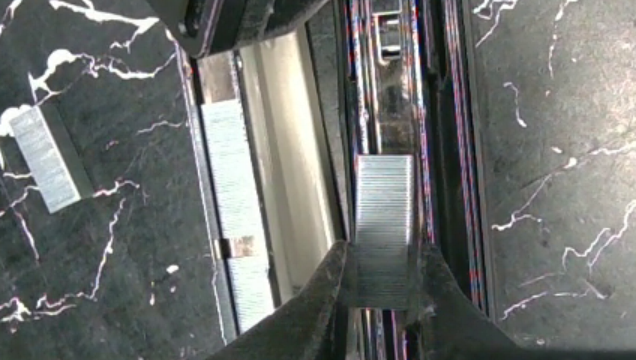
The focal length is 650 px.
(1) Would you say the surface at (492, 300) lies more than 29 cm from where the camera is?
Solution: no
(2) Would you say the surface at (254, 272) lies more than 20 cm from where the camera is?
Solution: no
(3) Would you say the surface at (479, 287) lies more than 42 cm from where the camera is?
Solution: no
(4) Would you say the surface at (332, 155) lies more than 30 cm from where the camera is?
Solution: no
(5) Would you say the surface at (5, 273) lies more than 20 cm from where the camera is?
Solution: yes
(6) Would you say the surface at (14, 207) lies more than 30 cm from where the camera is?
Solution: no
